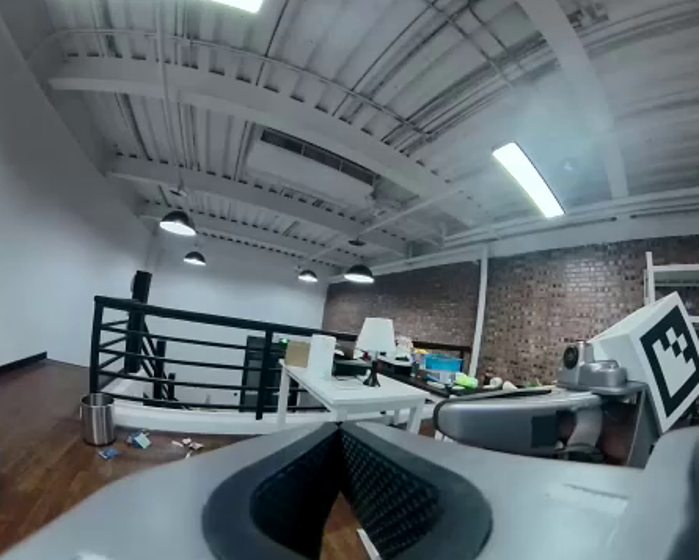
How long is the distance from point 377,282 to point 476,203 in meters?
3.08

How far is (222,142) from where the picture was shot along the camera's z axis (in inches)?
98.17

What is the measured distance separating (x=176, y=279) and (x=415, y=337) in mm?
6008

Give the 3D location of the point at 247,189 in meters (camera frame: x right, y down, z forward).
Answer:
(-1.546, -1.425, 3.395)

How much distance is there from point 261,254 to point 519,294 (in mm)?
6193

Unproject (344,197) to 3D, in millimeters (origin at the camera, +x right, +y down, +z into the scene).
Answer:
(-53, -1057, 2985)

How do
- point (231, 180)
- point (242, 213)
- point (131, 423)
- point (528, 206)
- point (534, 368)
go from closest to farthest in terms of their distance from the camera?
point (131, 423), point (534, 368), point (528, 206), point (231, 180), point (242, 213)

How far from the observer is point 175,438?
50.09 inches

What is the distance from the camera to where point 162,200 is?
3944mm

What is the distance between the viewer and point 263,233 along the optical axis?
5.26m

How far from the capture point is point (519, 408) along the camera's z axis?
0.11 meters

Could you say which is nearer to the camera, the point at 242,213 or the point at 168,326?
the point at 242,213

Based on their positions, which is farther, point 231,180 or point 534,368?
point 231,180

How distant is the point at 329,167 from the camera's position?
243.8cm

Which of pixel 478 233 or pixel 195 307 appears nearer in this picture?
pixel 478 233

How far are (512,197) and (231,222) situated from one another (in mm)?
5201

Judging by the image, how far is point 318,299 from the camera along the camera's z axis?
7.43 m

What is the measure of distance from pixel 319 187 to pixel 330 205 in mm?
1058

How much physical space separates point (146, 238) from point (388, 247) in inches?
221.48

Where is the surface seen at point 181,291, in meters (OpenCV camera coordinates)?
(-4.419, 0.222, 5.393)

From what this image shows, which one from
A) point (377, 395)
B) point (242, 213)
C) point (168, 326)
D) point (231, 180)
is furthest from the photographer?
point (168, 326)

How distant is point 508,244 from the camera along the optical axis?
3.15 m

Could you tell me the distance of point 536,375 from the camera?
2.44m
